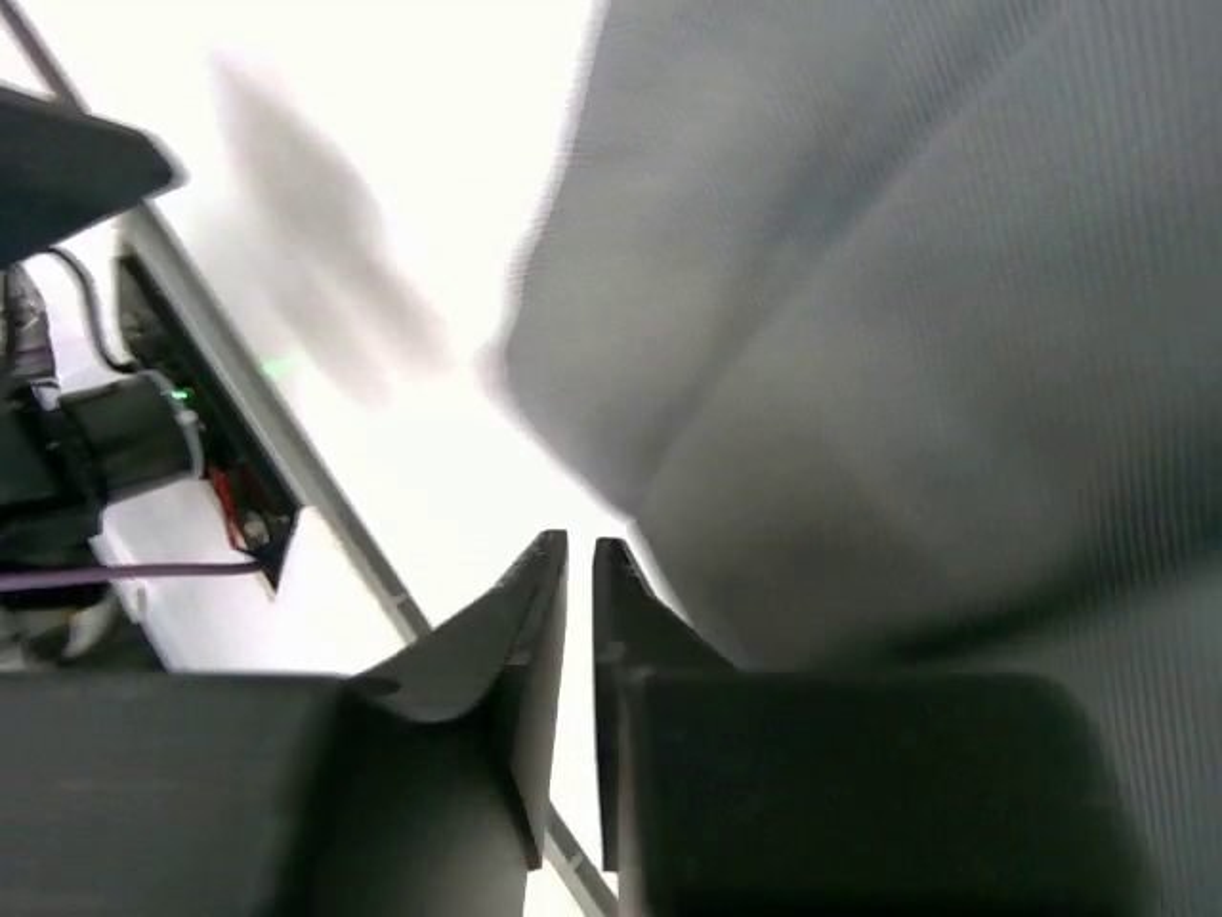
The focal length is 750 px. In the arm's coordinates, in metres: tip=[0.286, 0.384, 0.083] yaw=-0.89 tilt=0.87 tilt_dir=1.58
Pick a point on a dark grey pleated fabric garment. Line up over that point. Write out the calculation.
Dark grey pleated fabric garment: at (867, 325)
Spot straight below the gripper: (738, 471)
Gap right in the image ≈ 0.030 m
Gap up in the image ≈ 0.042 m
Image right, in the arm's axes = (cos(yaw), sin(yaw)) = (cos(-0.89), sin(-0.89)) = (0.629, -0.777)
Image up, in the arm's axes = (-sin(yaw), cos(yaw)) = (0.777, 0.629)
Move = gap right · image right + gap up · image up = 0.030 · (0.629, -0.777) + 0.042 · (0.777, 0.629) = (0.052, 0.003) m
Goal = tip + move = (0.286, 0.384) + (0.052, 0.003) = (0.338, 0.387) m
Length of the move = √(0.052² + 0.003²) = 0.052 m
Already lined up (within 0.02 m)? 0.052 ≥ 0.02, so no
